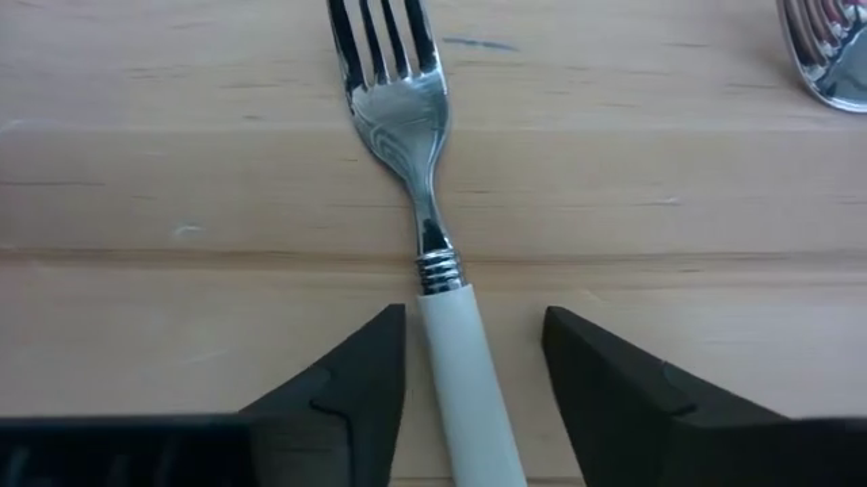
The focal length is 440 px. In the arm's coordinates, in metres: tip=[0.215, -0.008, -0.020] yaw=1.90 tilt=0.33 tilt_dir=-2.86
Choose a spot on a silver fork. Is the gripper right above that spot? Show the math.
Silver fork: at (822, 22)
Where the gripper would land: (477, 323)
Gap right in the picture ≈ 0.079 m
Gap up in the picture ≈ 0.070 m
Picture right, in the arm's axes = (cos(yaw), sin(yaw)) = (cos(1.90), sin(1.90)) = (-0.323, 0.946)
Picture up, in the arm's axes = (-sin(yaw), cos(yaw)) = (-0.946, -0.323)
Move = gap right × picture right + gap up × picture up = 0.079 × (-0.323, 0.946) + 0.070 × (-0.946, -0.323) = (-0.092, 0.052) m
Target = tip + move = (0.215, -0.008) + (-0.092, 0.052) = (0.123, 0.044) m
Distance to move = √((-0.092)² + 0.052²) = 0.106 m
Lined up (within 0.02 m)? 0.106 ≥ 0.02, so no
